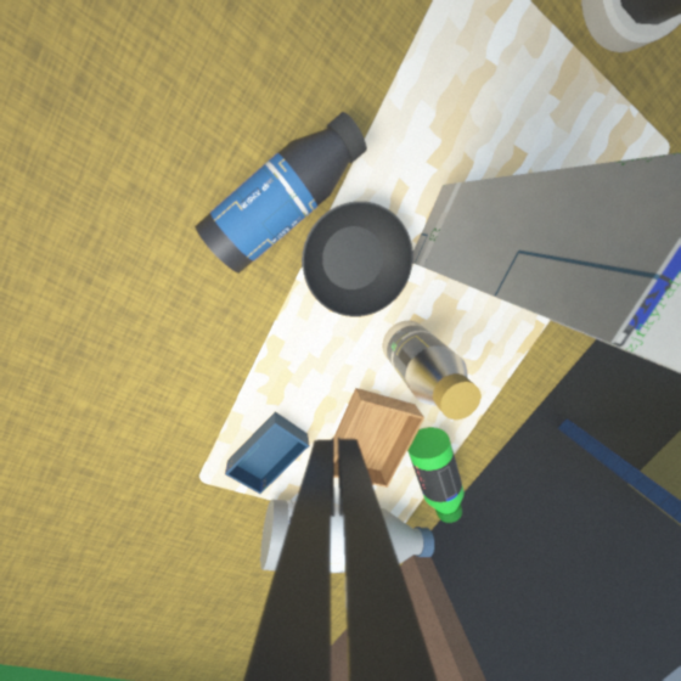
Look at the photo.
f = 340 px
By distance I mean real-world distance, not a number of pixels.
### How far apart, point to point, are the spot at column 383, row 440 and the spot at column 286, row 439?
approximately 10.5 centimetres

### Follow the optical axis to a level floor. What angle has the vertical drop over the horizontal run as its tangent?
approximately 67 deg

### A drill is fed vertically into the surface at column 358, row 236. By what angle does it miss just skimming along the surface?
approximately 90 deg

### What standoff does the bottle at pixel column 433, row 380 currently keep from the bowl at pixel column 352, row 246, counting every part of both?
approximately 3.0 centimetres

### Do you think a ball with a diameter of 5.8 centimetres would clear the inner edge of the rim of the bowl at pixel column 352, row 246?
yep

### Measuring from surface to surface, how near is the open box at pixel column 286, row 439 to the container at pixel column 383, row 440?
approximately 2.7 centimetres

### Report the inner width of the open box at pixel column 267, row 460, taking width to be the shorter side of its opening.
approximately 4.0 centimetres

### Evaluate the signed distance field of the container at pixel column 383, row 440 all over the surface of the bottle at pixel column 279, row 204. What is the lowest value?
approximately 15.6 centimetres

